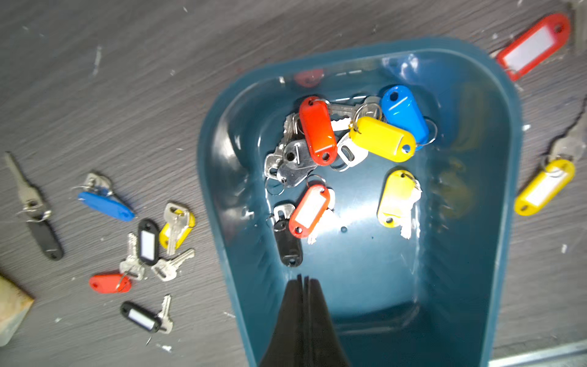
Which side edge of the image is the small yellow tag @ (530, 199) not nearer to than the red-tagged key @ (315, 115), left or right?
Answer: left
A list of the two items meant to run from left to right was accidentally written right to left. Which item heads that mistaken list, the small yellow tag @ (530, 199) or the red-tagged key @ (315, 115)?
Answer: the small yellow tag
